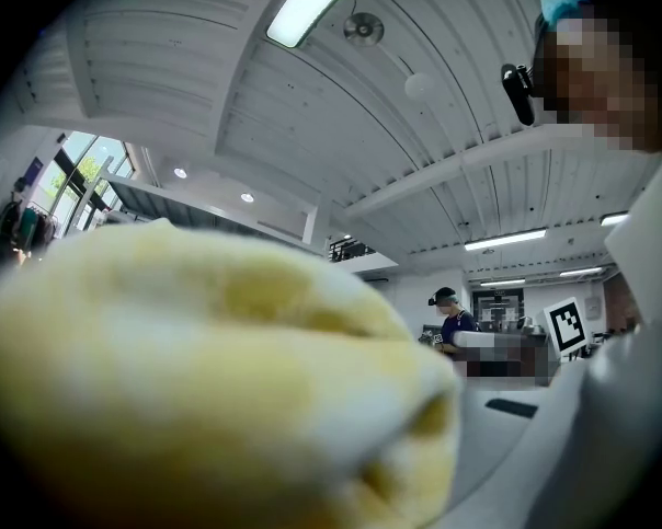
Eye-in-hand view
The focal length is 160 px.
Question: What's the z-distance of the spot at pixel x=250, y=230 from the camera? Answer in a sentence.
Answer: The spot at pixel x=250, y=230 is at a depth of 126.7 centimetres.

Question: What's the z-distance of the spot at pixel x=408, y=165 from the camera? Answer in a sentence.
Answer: The spot at pixel x=408, y=165 is at a depth of 155.6 centimetres.

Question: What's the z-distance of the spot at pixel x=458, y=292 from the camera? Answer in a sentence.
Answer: The spot at pixel x=458, y=292 is at a depth of 341.6 centimetres.

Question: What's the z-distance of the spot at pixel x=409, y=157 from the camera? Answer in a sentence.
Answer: The spot at pixel x=409, y=157 is at a depth of 144.8 centimetres.

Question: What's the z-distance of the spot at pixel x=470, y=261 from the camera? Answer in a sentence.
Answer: The spot at pixel x=470, y=261 is at a depth of 315.8 centimetres.

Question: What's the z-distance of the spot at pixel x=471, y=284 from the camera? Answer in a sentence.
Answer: The spot at pixel x=471, y=284 is at a depth of 405.6 centimetres.

